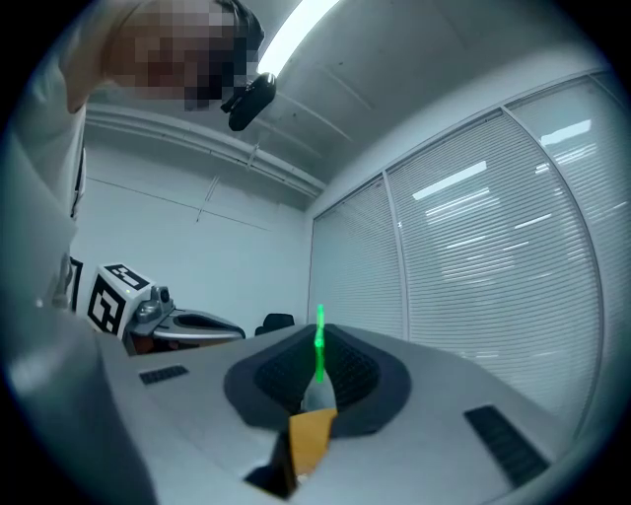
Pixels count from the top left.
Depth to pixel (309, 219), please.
That's 2.0 m.

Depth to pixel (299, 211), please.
That's 2.2 m.

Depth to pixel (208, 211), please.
That's 1.5 m.

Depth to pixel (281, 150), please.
That's 2.1 m.

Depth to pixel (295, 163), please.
That's 2.2 m.

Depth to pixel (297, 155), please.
That's 2.2 m.

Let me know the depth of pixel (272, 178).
1.7 m from the camera.

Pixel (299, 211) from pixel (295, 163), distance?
Looks like 0.8 m.

